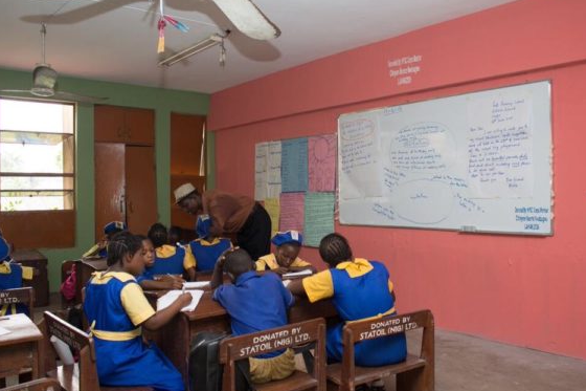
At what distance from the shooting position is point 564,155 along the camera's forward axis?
3.62 metres

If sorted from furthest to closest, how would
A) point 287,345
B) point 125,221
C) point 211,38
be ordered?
point 125,221
point 211,38
point 287,345

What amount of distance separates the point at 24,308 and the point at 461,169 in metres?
3.32

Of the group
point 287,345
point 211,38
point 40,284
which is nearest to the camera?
point 287,345

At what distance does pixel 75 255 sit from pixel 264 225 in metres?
3.18

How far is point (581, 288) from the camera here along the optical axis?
355cm

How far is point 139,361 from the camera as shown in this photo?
219 centimetres

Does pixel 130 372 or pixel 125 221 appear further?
pixel 125 221

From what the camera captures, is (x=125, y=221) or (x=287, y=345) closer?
(x=287, y=345)

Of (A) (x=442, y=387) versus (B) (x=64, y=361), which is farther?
(A) (x=442, y=387)

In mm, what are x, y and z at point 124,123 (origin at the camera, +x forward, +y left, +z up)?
(6722, 2223, 950)

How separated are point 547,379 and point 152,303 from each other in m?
2.47

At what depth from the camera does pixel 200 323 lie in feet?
8.01

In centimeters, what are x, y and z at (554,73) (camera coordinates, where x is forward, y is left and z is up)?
(367, -188, 87)

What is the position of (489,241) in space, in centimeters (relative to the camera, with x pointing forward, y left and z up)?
(403, -155, -36)

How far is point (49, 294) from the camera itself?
6.01 meters

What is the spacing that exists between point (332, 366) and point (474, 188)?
7.29 ft

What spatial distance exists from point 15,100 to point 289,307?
202 inches

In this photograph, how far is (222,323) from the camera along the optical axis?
8.24 feet

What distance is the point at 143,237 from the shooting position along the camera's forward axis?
96.8 inches

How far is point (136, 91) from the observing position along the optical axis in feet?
22.3

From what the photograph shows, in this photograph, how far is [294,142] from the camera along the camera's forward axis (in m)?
5.87

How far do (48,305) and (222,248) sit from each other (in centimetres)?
254
